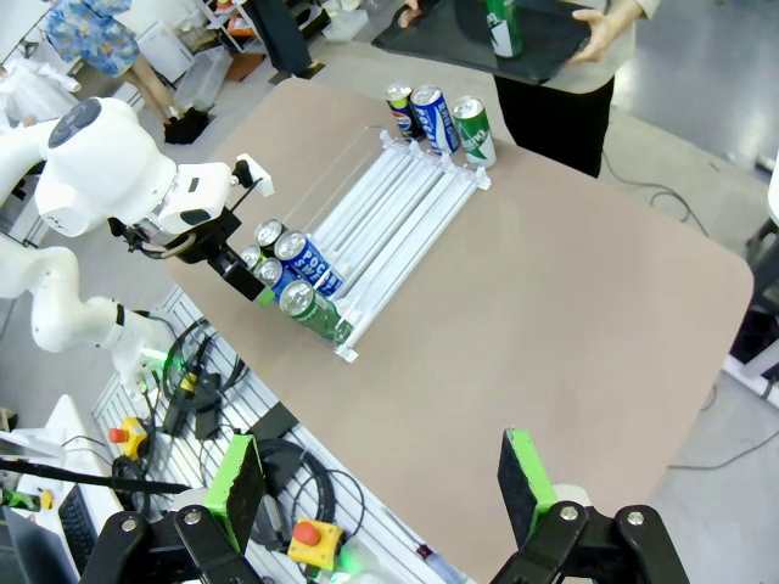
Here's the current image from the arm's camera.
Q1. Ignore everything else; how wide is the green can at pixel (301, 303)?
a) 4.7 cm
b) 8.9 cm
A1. a)

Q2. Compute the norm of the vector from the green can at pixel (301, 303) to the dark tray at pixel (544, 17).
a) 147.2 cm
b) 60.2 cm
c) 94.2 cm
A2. b)

